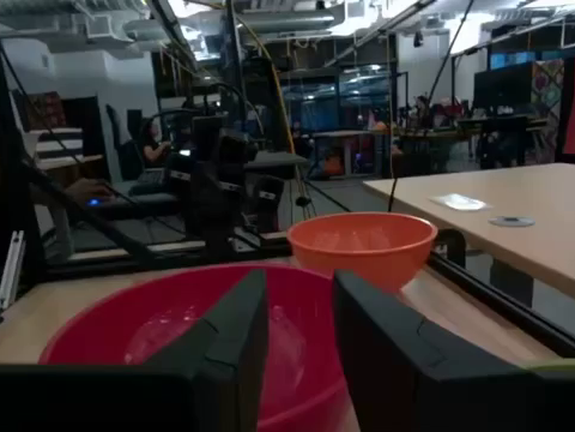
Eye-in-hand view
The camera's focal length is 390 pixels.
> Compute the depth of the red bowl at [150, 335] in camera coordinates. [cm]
37.8 cm
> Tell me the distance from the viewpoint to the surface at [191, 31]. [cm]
340.4 cm
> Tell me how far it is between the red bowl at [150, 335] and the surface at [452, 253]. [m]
0.543 m
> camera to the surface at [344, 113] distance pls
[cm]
437.9 cm
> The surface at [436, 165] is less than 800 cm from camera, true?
Yes
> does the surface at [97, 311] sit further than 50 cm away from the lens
No
